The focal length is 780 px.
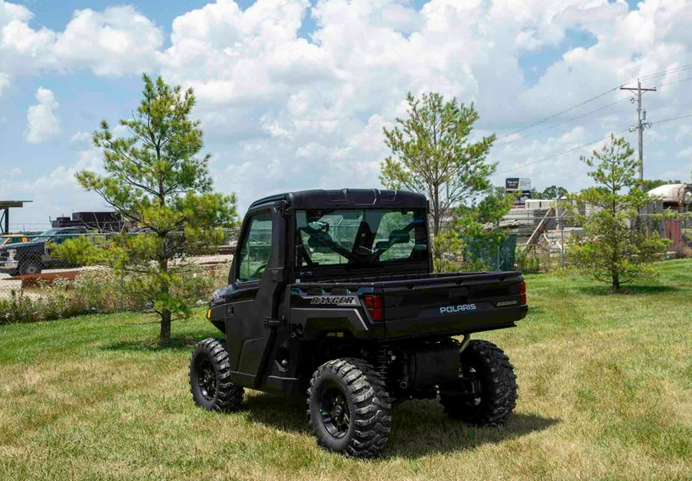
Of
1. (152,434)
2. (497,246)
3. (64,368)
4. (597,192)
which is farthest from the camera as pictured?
(597,192)

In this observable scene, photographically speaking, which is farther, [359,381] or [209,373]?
[209,373]

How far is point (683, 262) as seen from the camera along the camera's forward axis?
2816cm

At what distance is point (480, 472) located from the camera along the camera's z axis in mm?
5774

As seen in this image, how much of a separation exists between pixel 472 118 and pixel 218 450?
35.8ft

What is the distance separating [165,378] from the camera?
1011 cm

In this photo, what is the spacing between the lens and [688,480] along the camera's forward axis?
17.7 ft

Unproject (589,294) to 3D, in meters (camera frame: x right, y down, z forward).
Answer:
(6.14, 1.35, 19.50)

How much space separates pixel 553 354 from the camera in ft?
35.6

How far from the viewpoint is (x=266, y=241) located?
7.25 meters

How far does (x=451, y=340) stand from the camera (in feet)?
23.0

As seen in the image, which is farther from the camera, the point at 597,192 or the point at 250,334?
the point at 597,192

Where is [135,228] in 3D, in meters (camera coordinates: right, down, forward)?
(-3.65, -0.21, 13.50)

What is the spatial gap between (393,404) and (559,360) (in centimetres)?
423

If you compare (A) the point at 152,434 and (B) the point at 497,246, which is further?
(B) the point at 497,246

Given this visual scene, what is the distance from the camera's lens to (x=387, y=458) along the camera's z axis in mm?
6239

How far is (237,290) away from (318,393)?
4.99ft

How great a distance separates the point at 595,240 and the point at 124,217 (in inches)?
483

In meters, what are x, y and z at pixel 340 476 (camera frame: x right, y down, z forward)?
(-0.04, 1.75, 5.80)

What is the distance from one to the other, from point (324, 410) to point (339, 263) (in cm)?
138

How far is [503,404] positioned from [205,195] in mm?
7015

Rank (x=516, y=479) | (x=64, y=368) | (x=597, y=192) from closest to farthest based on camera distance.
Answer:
1. (x=516, y=479)
2. (x=64, y=368)
3. (x=597, y=192)

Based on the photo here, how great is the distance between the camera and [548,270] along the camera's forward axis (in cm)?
2637
